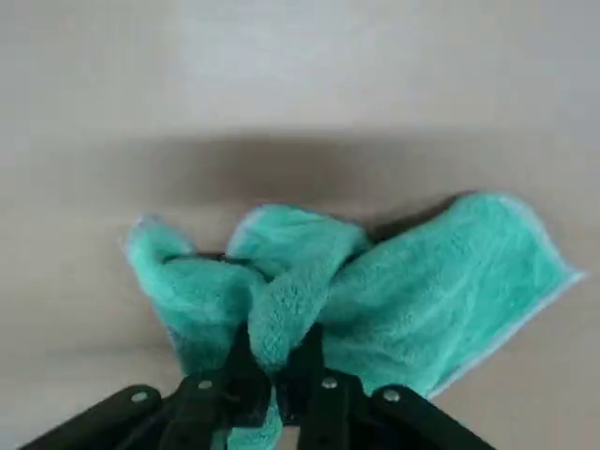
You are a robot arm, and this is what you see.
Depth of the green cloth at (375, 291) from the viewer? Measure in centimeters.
~14.9 cm.

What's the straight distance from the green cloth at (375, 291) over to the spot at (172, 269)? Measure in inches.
~3.3 in.

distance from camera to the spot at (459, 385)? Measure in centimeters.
~19.4 cm.

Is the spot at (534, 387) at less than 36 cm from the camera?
Yes.

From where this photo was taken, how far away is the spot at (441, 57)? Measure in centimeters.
~14.2 cm.

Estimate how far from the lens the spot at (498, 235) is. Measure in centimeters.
~15.9 cm.

